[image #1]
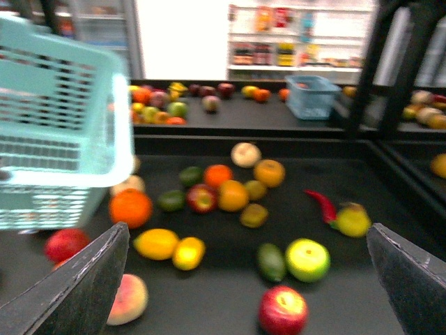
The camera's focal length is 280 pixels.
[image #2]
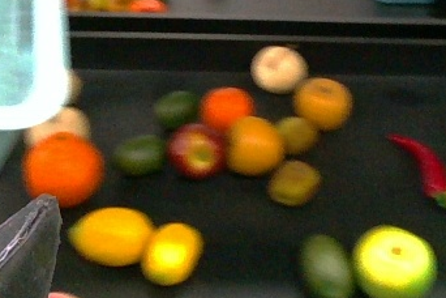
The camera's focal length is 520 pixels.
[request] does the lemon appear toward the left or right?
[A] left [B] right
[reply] A
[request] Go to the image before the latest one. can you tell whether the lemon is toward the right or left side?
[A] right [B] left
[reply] B
